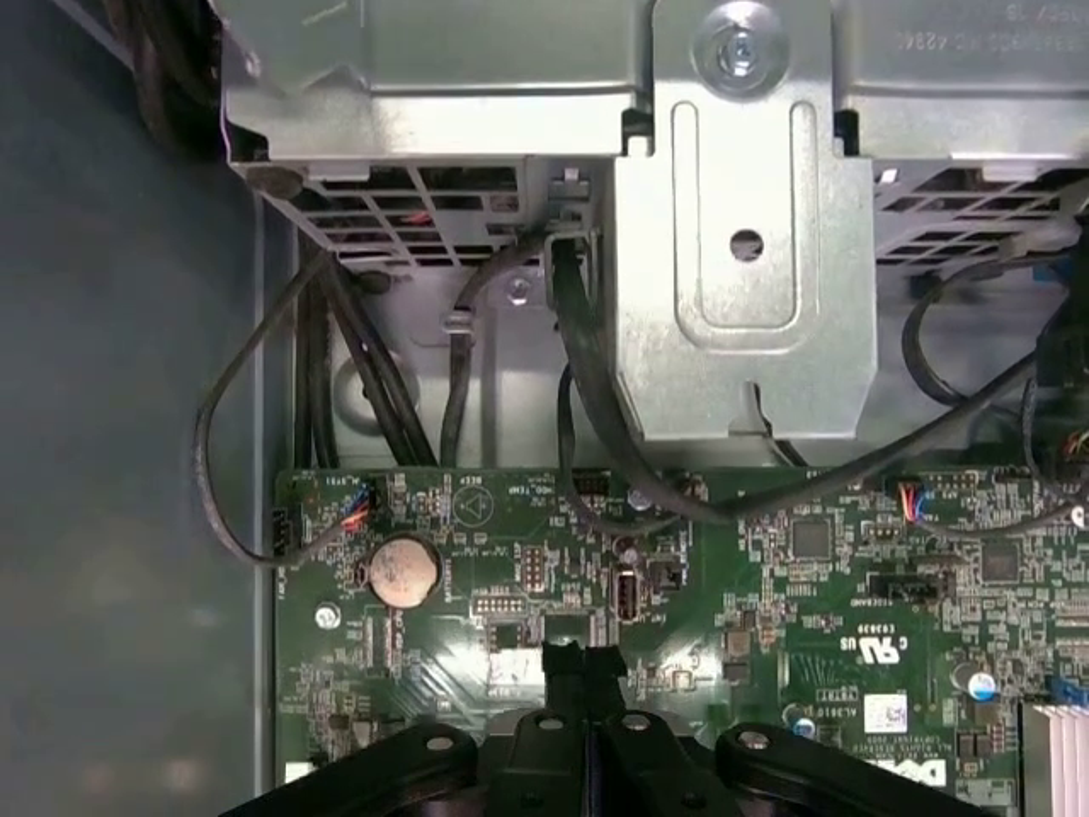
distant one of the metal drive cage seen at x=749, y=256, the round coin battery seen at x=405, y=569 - the round coin battery
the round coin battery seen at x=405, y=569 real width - 2 centimetres
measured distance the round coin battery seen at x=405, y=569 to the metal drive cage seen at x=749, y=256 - 13 centimetres
